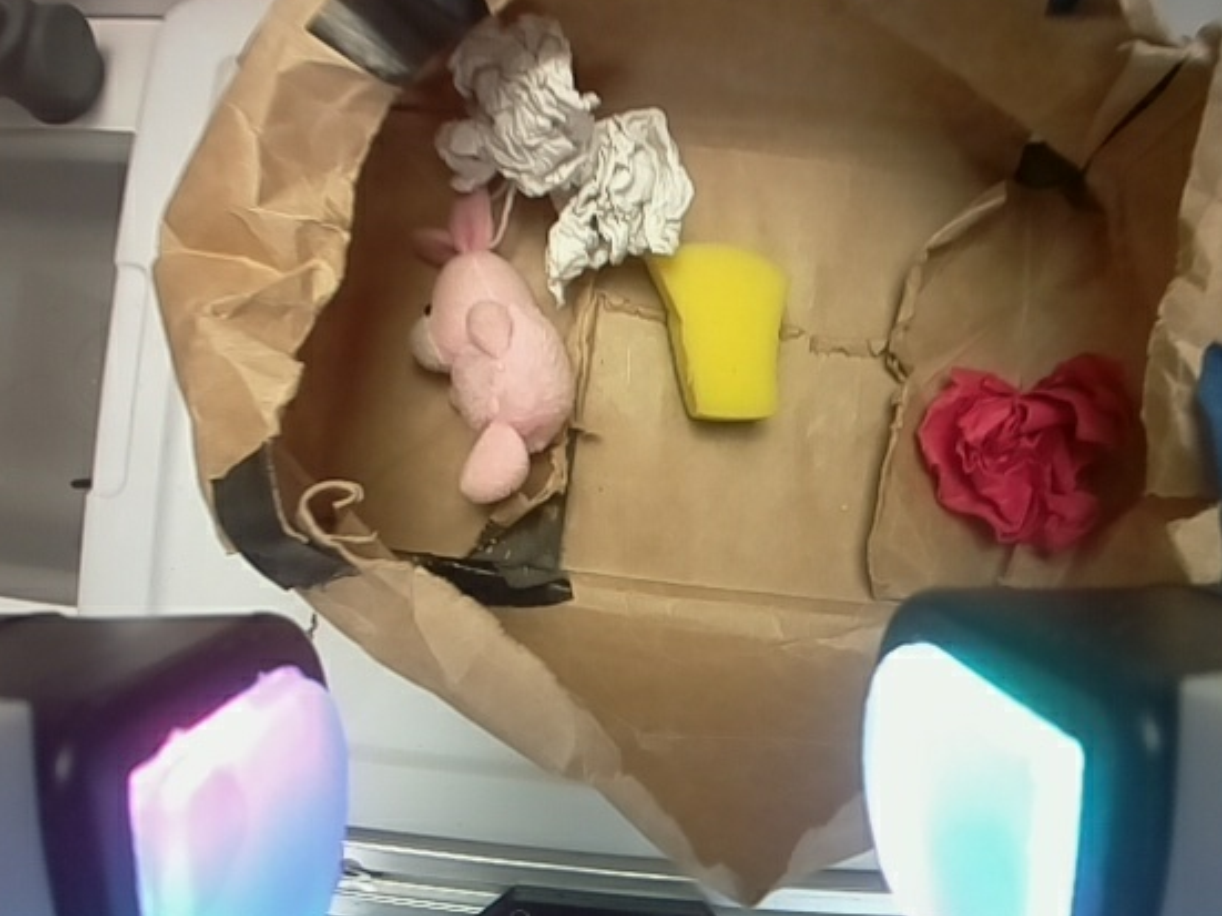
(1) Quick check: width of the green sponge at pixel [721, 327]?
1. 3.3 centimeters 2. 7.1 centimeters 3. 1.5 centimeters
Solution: 1.
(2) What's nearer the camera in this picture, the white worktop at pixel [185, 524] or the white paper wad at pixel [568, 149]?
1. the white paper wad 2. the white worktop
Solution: 1.
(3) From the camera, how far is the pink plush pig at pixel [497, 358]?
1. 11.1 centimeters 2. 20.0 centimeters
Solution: 2.
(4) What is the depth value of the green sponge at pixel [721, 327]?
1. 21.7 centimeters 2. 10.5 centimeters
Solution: 1.
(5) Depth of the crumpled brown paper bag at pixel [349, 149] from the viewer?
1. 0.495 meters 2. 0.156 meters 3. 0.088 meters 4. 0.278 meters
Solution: 2.
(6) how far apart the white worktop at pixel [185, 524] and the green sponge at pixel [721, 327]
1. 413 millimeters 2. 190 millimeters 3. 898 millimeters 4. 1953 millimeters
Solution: 2.
